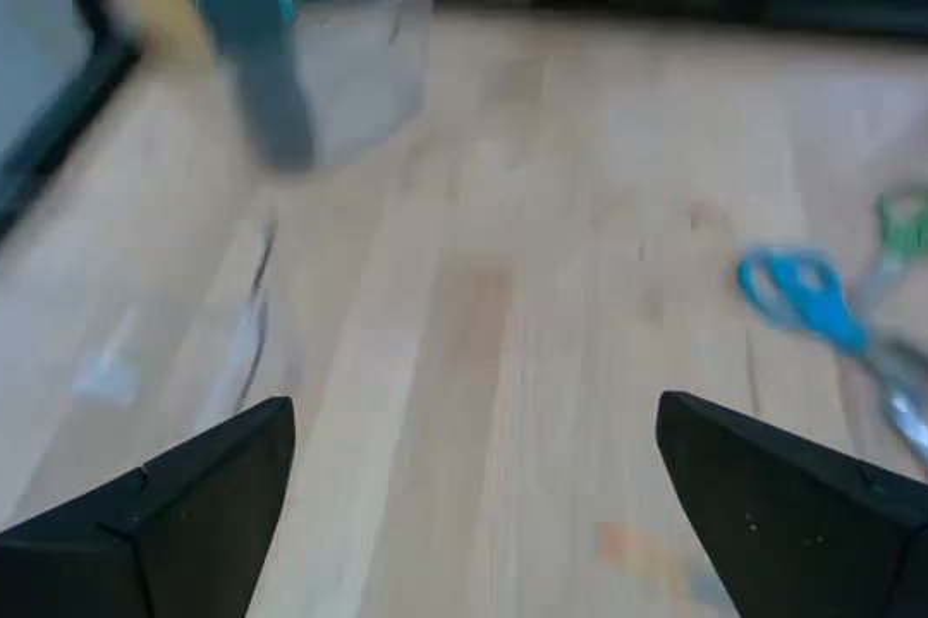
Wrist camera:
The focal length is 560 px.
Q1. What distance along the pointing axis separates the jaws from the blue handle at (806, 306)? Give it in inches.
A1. Looks like 8.4 inches.

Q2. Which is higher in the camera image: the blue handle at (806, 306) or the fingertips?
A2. The blue handle at (806, 306) is higher in the camera image.

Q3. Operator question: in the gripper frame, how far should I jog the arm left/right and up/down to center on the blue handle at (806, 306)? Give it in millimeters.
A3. Go 217 millimeters right and 51 millimeters down.

